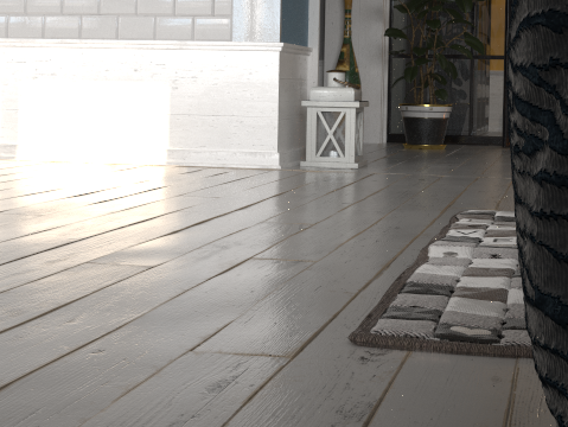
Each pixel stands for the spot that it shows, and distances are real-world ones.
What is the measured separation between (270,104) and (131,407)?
373 centimetres

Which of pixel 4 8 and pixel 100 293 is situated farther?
pixel 4 8

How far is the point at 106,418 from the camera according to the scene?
1.27m

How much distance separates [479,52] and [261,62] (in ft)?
8.13

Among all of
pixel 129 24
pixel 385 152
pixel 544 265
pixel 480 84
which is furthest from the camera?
pixel 480 84

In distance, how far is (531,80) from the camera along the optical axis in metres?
0.50

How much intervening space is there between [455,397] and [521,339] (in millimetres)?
268

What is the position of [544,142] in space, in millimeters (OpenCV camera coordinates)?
(124, -33, 491)

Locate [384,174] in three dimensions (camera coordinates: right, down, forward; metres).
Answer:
(0.45, -0.17, 4.72)

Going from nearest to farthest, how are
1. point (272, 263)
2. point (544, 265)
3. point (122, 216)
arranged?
point (544, 265)
point (272, 263)
point (122, 216)

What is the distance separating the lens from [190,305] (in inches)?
74.6

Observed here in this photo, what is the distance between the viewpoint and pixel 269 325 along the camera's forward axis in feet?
5.69

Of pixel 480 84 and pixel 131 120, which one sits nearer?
pixel 131 120

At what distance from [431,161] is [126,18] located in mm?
1774

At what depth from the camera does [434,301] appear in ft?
5.99

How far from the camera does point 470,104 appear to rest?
7.45 meters

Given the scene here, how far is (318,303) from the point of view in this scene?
1.90 m

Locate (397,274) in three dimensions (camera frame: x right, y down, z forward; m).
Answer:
(0.24, 0.13, 2.20)

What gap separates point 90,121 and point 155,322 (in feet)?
11.7

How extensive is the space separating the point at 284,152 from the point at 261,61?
17.7 inches

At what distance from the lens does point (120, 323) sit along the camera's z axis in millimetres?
1758

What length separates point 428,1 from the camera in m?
6.72

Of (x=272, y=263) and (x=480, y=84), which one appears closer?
(x=272, y=263)
